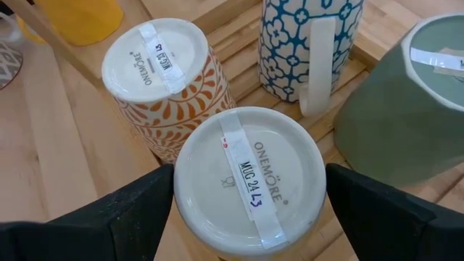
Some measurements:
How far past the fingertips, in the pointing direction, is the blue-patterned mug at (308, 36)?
Approx. 3.3 inches.
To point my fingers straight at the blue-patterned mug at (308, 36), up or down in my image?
Up.
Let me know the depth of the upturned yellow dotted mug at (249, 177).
Approx. 3.9 inches.
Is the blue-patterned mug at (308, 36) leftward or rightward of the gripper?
Right.
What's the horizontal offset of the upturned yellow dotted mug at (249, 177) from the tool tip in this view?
Left: 0.1 inches.
